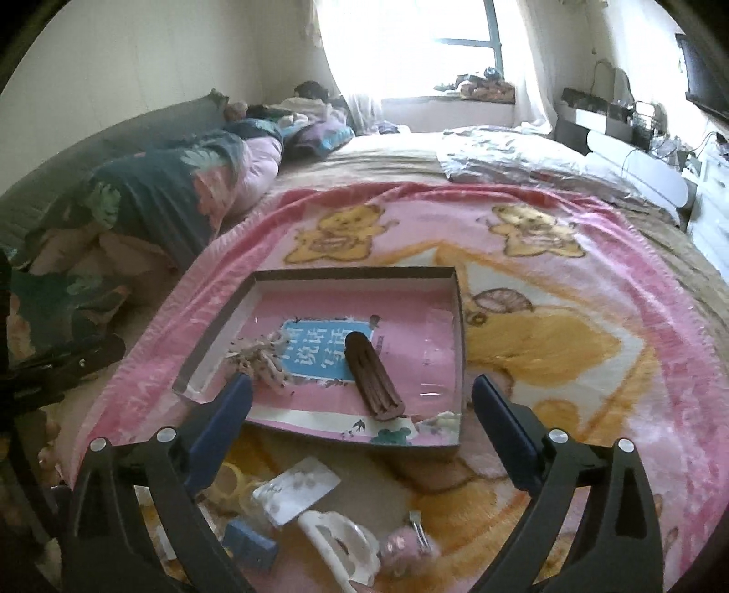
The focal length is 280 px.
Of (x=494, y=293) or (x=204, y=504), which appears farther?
(x=494, y=293)

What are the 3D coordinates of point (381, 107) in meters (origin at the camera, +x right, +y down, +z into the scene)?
(0.183, -1.813, 2.187)

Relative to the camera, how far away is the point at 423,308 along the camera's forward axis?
0.34 m

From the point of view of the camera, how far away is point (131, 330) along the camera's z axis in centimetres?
43.2

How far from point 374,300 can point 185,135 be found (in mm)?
1751

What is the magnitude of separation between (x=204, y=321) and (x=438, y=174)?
72.1cm

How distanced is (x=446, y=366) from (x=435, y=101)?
2.72 metres

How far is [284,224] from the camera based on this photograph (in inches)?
23.95

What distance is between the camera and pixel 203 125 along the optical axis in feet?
4.52

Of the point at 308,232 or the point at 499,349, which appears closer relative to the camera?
the point at 499,349

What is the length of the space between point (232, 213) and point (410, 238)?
0.49 meters

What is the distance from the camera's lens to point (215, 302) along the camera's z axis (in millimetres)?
434

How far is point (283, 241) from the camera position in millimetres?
547

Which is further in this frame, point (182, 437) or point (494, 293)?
point (494, 293)

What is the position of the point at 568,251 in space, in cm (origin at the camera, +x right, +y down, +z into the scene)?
(35.6, -8.4, 38.0)

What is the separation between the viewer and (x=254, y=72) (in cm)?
194.2

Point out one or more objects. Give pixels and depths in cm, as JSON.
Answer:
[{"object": "bed", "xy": [410, 155], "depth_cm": 96.3}, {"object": "brown hair clip", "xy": [374, 379], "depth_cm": 26.4}]

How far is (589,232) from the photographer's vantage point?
0.41 m
